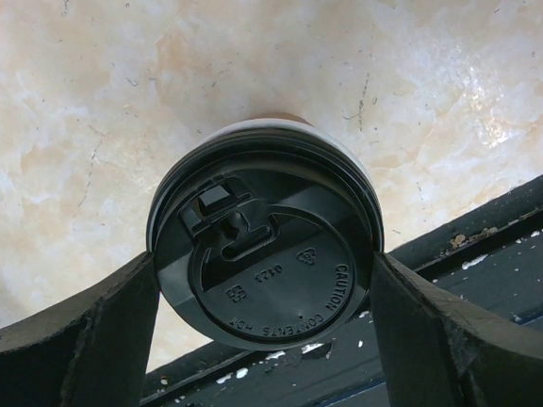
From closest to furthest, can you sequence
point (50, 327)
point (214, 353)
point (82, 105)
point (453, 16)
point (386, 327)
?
point (50, 327) < point (386, 327) < point (453, 16) < point (82, 105) < point (214, 353)

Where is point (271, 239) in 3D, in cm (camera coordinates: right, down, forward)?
(0.0, 1.2, 13.7)

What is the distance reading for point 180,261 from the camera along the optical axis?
0.138 metres

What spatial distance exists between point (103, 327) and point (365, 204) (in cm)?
9.1

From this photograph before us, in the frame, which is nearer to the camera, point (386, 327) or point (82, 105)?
point (386, 327)

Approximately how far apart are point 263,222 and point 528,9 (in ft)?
0.623

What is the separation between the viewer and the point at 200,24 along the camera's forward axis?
0.725 ft

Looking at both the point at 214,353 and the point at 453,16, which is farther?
the point at 214,353

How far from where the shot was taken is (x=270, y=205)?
13.1 cm

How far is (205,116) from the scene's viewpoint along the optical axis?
9.46 inches

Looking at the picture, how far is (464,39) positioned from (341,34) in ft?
0.215

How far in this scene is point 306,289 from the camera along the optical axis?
0.144 m

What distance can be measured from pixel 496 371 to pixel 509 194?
0.224 metres

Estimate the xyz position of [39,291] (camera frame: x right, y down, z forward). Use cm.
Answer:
(-17.2, 6.5, 29.5)

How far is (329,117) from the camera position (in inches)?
9.37

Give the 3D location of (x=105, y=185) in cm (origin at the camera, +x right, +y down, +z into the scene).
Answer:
(-10.7, -1.2, 26.0)

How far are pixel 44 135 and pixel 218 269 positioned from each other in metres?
0.174

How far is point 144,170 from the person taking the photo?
0.836ft

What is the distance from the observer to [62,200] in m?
0.265

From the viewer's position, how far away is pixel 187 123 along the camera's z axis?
0.795ft

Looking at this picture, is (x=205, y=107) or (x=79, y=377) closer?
(x=79, y=377)

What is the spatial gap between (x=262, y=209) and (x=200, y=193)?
2.1cm

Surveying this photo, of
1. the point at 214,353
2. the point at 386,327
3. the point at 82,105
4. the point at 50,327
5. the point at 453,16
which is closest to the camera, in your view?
the point at 50,327
